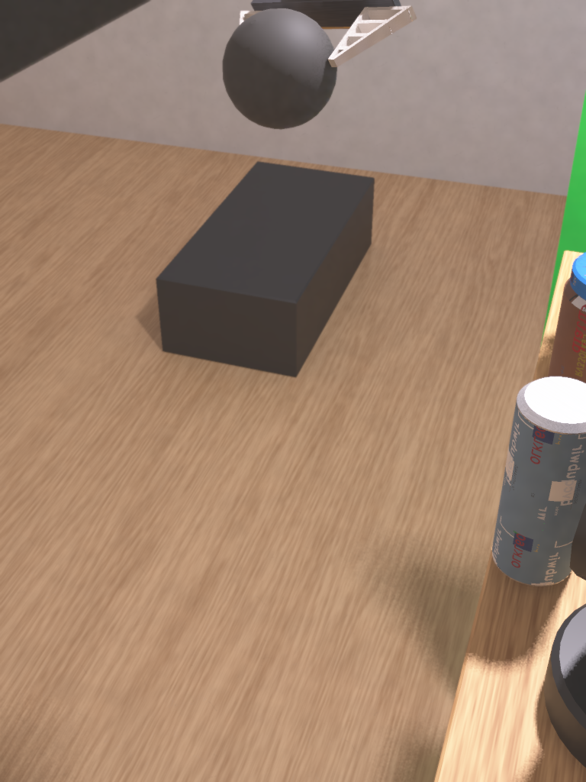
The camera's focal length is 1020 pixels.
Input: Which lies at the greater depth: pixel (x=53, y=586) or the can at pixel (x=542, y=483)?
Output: Pixel (x=53, y=586)
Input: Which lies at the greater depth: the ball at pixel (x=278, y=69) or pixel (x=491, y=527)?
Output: Pixel (x=491, y=527)
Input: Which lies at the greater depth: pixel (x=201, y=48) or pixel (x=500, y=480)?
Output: Pixel (x=201, y=48)
